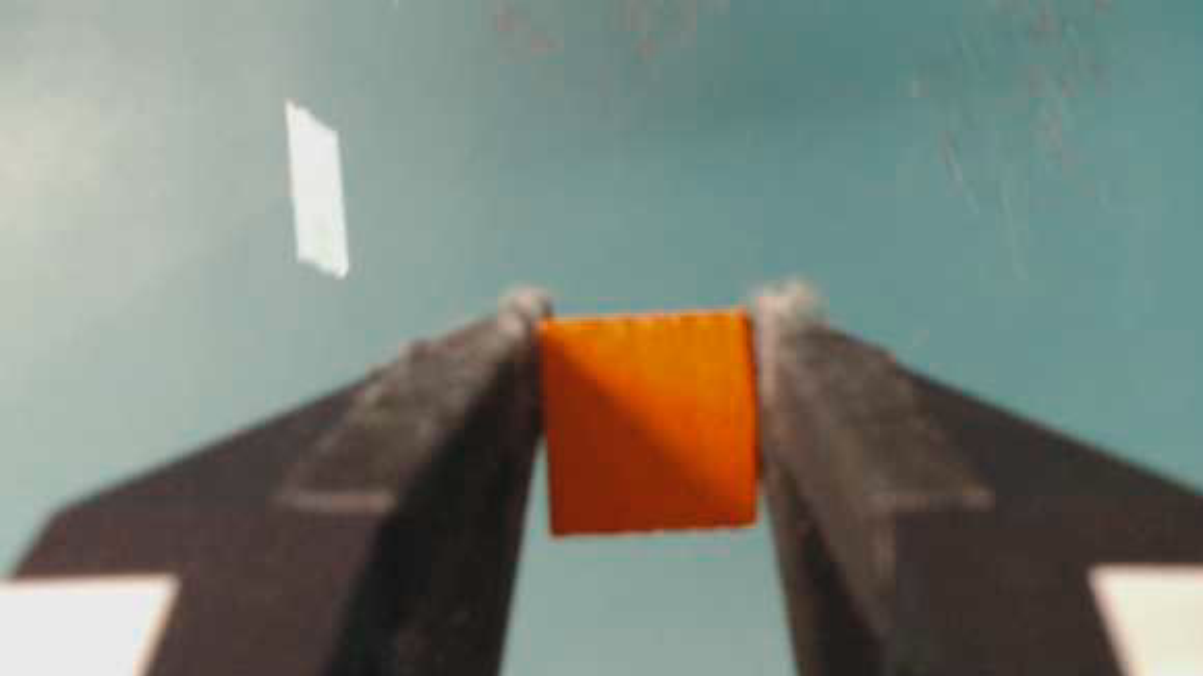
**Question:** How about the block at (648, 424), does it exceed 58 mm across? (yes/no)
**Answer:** no

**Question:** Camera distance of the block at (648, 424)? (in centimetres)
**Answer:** 15.1

